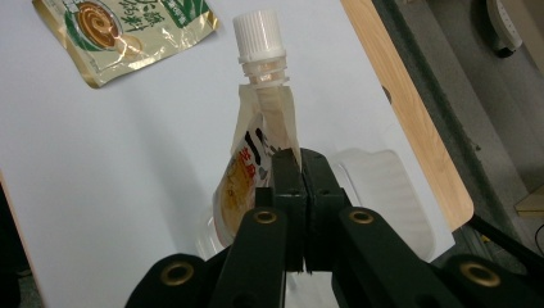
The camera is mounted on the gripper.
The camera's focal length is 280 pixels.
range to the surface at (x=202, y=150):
33.9 centimeters
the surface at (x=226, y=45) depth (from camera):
38.0 centimeters
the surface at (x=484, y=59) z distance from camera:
147.2 centimeters
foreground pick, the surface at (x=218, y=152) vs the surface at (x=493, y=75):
the surface at (x=218, y=152)
